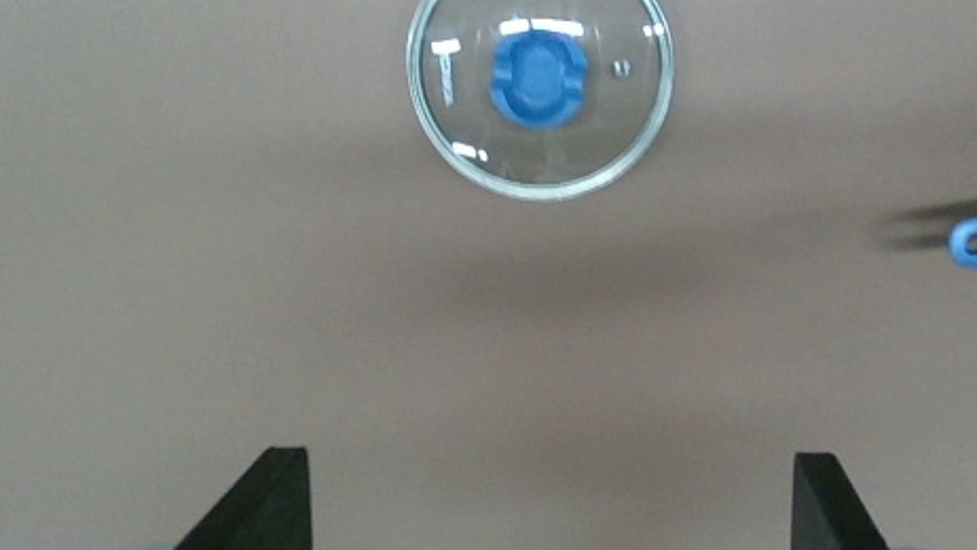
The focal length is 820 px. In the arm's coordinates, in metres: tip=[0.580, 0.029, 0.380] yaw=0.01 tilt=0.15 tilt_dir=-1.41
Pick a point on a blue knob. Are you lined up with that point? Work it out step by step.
Blue knob: at (538, 89)
Where the gripper would land: (577, 112)
Gap right in the image: about -0.023 m
Gap up in the image: about 0.022 m
Image right, in the arm's axes = (cos(yaw), sin(yaw)) = (cos(0.01), sin(0.01)) = (1.000, 0.010)
Image up, in the arm's axes = (-sin(yaw), cos(yaw)) = (-0.010, 1.000)
Move = gap right * image right + gap up * image up = -0.023 * (1.000, 0.010) + 0.022 * (-0.010, 1.000) = (-0.023, 0.022) m
Target = tip + move = (0.580, 0.029) + (-0.023, 0.022) = (0.557, 0.051) m
Distance to move = sqrt((-0.023)^2 + 0.022^2) = 0.032 m
Lined up (within 0.02 m)? 0.032 >= 0.02, so no
